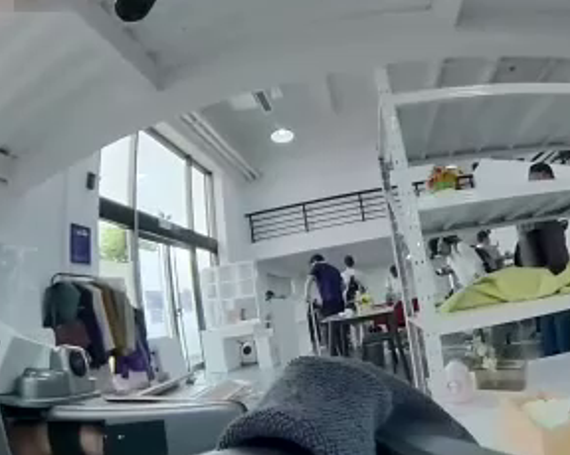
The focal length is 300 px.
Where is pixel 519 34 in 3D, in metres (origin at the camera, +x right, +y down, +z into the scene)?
(1.409, -1.349, 1.452)

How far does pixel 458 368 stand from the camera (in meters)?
0.907

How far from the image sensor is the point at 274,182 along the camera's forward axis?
22.581 ft

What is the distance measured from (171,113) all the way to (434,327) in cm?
212.3

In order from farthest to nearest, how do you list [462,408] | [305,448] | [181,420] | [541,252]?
[541,252] > [462,408] > [181,420] > [305,448]

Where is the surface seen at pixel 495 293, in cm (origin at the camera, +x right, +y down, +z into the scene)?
(80.1, 23.3, 93.9)

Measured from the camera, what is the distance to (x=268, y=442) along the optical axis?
3.02 inches

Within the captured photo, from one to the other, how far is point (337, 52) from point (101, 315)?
305.0 centimetres

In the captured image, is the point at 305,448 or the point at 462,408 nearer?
the point at 305,448

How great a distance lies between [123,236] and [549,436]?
521.9 centimetres

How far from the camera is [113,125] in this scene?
87.00 inches

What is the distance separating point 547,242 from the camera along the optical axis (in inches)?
60.14

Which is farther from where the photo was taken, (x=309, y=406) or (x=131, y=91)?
(x=131, y=91)

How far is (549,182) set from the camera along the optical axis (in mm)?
810

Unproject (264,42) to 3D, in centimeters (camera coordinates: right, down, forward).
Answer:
(-17.3, -121.7, 191.0)

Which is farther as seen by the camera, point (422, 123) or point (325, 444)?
point (422, 123)

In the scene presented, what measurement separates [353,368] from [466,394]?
1.159 meters

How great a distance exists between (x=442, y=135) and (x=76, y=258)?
3.730 meters

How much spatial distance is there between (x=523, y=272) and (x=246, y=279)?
5.007 metres

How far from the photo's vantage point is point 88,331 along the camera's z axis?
2.626m

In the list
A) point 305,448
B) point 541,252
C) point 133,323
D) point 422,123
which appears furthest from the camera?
point 133,323

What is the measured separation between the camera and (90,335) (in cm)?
261.9

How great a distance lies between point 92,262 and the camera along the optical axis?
3431mm
